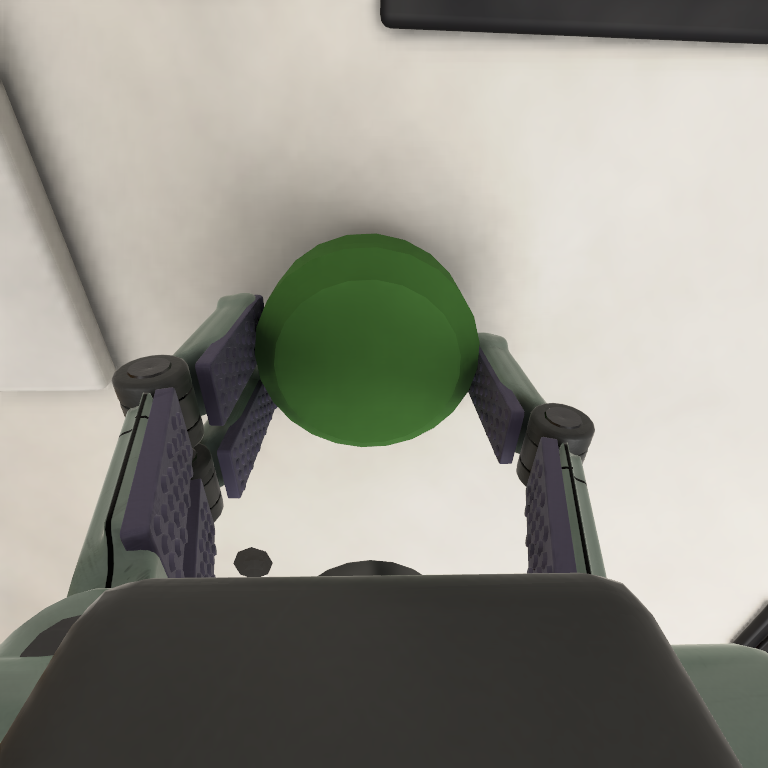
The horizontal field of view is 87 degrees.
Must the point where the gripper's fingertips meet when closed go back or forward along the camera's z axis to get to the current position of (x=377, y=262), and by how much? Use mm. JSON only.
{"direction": "back", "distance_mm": 24}

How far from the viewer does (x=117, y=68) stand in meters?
0.12

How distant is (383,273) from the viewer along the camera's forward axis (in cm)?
10.8

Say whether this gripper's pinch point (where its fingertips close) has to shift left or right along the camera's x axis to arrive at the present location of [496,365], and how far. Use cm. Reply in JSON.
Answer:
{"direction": "right", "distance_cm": 3.9}

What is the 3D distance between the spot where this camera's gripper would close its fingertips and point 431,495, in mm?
116

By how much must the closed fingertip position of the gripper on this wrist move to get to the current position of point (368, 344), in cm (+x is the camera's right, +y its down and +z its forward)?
(0.1, -0.9, -1.5)

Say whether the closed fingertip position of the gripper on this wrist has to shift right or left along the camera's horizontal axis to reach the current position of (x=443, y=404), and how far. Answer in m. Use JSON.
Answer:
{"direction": "right", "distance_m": 0.024}

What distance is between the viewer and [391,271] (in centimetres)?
10.9

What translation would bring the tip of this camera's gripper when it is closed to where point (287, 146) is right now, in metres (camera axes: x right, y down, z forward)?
(-0.027, -0.077, 0.002)

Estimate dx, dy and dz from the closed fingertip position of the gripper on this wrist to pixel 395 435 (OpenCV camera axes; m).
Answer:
(0.009, 0.020, 0.003)

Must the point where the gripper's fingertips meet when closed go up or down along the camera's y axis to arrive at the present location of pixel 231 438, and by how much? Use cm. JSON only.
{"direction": "down", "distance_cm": 1.7}

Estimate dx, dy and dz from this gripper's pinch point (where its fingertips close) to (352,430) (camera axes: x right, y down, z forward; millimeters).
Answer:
(-5, 18, 1)

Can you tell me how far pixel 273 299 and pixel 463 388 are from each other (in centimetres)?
6.4

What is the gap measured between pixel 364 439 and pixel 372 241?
63 mm

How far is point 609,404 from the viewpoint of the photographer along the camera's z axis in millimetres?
195

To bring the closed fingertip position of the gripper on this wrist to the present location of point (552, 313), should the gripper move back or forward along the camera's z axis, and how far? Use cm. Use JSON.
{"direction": "forward", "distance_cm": 3.7}

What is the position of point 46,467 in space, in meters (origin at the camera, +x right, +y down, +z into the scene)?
(-0.170, 0.042, 0.204)

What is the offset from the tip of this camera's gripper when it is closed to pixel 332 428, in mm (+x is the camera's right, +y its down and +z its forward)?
(-12, 17, 0)

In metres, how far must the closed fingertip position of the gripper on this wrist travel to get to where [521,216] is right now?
0.08

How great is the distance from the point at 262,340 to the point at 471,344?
63mm
